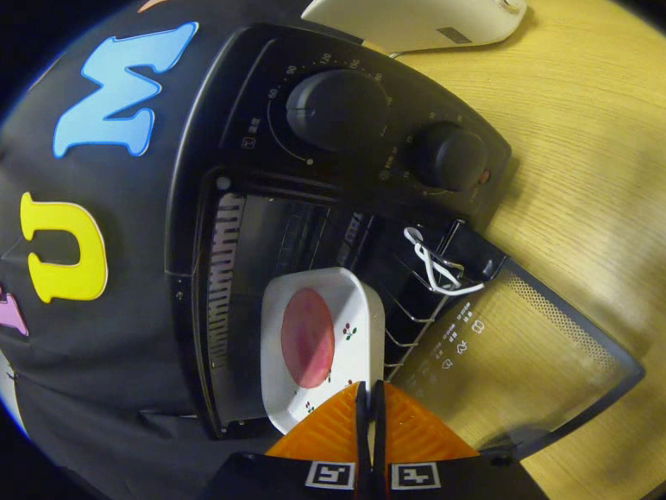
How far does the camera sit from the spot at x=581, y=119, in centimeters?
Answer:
10.8 centimeters.
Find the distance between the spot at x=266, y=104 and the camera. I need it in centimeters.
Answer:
8.9 centimeters.
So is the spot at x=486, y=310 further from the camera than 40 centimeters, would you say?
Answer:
No.
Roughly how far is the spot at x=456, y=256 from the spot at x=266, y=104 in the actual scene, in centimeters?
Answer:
13.1 centimeters.
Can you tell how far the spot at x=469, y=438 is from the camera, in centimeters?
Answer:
14.4 centimeters.
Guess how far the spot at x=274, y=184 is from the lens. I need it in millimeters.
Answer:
108 millimeters.
